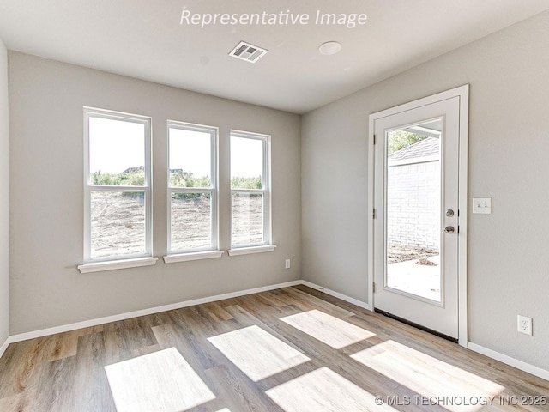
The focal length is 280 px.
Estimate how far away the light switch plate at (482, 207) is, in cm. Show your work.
Opposite edges: (471, 205), (492, 205)
Actual size ≈ 16.6 cm
Apparent size = 492 - 471 = 21 px
Distance from the camera = focal length × actual size / apparent size = 280 × 16.6 / 21 = 221.3 cm
